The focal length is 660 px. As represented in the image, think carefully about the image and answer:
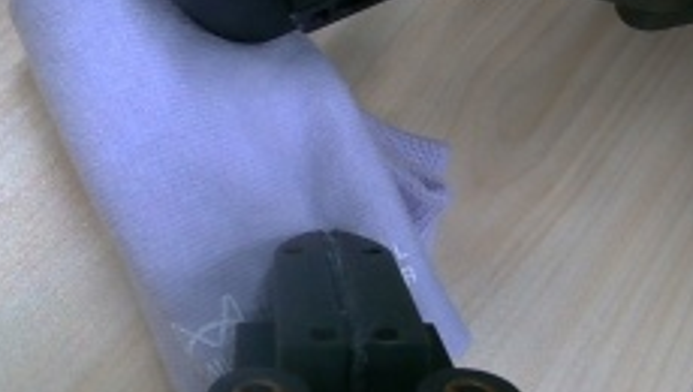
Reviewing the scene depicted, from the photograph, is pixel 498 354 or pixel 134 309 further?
pixel 498 354

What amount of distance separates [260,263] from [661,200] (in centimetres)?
12.4

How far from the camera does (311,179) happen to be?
98 mm

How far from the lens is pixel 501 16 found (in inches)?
6.62

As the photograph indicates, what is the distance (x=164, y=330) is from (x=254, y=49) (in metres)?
0.04

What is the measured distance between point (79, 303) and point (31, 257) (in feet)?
0.04

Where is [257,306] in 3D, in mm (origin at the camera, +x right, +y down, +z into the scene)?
(-13, 16, 91)

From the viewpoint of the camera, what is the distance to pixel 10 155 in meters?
0.11

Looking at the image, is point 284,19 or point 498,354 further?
point 498,354

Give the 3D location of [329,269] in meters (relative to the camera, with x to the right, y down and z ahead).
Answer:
(-0.002, 0.010, 0.087)

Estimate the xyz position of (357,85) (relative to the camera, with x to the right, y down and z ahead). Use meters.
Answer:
(0.002, -0.023, 0.145)

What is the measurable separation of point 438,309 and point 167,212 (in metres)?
0.04

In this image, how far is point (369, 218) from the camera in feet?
0.33

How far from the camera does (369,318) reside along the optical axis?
0.08 meters

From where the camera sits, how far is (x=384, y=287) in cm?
8.3

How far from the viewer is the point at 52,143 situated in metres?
0.11

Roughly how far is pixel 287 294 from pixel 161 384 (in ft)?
0.15

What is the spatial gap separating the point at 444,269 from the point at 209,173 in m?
0.07

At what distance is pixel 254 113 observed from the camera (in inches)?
3.75

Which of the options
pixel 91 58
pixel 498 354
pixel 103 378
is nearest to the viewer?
pixel 91 58

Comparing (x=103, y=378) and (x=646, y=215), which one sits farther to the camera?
(x=646, y=215)

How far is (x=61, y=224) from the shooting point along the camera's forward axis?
110 mm

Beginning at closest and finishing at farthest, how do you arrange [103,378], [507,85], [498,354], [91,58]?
[91,58] < [103,378] < [498,354] < [507,85]
